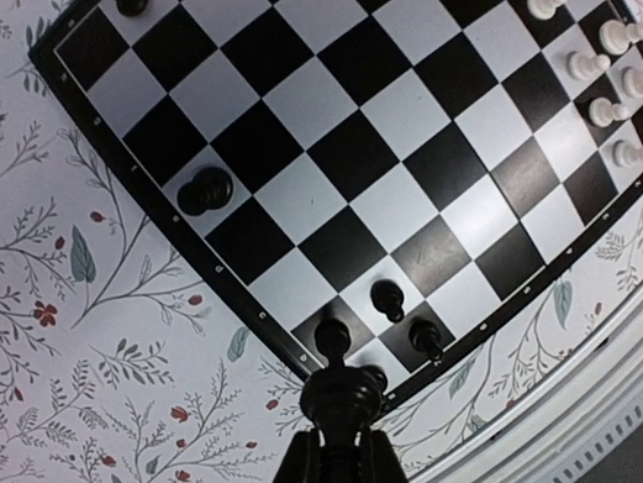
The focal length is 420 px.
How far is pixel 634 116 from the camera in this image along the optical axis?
18.8cm

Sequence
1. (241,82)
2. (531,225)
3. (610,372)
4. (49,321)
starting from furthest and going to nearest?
(610,372), (49,321), (531,225), (241,82)

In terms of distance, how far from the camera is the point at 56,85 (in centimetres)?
17.5

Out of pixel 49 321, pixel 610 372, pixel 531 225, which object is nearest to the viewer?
pixel 531 225

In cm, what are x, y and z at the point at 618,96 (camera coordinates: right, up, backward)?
(16.6, 8.1, -18.5)

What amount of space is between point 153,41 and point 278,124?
74 mm

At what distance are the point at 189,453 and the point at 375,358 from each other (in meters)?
0.144

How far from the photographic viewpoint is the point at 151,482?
0.832 ft

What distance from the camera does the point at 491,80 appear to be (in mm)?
183

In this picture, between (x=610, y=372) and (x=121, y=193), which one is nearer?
(x=121, y=193)

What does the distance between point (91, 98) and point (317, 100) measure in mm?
111

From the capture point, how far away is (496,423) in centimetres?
25.0

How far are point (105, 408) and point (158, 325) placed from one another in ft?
0.262

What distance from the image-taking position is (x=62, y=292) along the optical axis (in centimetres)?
21.8

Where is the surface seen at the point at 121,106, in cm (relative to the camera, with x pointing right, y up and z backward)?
(-9.6, 6.4, -17.9)

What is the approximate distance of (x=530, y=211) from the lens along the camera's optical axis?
19.9 cm

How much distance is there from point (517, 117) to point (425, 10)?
7.0 centimetres

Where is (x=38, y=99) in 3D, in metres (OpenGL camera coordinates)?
(-0.159, 0.078, -0.191)

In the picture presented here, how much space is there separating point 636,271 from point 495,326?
0.121 m

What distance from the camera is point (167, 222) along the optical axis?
19.4 cm

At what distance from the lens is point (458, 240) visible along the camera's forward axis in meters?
0.201

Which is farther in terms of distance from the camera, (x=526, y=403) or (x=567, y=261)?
(x=526, y=403)

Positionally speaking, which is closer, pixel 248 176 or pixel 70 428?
pixel 248 176
